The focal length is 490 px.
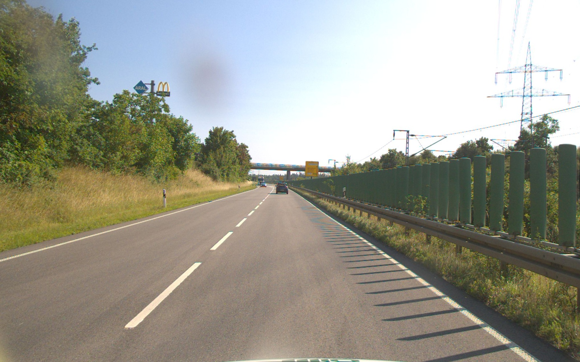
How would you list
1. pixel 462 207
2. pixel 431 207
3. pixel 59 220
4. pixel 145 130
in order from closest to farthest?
pixel 462 207 < pixel 431 207 < pixel 59 220 < pixel 145 130

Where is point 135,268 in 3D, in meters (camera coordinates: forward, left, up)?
(8.90, 2.91, -1.57)

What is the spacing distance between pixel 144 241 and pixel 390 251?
21.3ft

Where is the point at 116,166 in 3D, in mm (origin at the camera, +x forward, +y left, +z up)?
(31941, 11687, 737)

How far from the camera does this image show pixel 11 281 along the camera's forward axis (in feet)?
25.3

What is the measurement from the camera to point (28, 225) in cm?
1708

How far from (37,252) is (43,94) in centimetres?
1218

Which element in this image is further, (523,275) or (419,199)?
(419,199)

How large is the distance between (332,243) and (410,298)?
20.0 feet

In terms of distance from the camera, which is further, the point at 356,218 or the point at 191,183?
the point at 191,183

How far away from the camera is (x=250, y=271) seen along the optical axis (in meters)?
8.64

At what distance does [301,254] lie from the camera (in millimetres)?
10580

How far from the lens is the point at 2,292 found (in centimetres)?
688

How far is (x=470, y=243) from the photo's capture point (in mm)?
8157

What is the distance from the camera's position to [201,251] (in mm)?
11186

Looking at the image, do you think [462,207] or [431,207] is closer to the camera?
[462,207]

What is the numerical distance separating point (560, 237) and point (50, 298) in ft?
21.6

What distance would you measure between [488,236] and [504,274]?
3.14ft

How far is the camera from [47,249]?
1130cm

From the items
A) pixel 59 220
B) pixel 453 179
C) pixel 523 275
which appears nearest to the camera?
pixel 523 275

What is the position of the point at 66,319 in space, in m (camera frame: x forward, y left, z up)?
(5.55, 2.60, -1.53)

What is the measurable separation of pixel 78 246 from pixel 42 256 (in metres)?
1.55

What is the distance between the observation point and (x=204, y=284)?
753 cm
